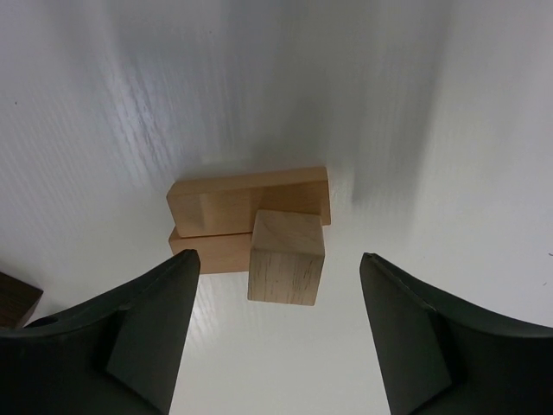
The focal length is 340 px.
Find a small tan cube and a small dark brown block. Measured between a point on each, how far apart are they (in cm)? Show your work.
Small tan cube: at (287, 257), depth ~ 13.5 cm
Small dark brown block: at (20, 297), depth ~ 20.0 cm
Offset across the image ~ 16.2 cm
Depth offset = 20.0 - 13.5 = 6.5 cm
Total distance = sqrt(offset across the image**2 + depth offset**2) = sqrt(16.2**2 + 6.5**2) = 17.5 cm
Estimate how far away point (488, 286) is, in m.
0.199
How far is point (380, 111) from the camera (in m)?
0.145
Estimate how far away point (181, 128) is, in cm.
15.2
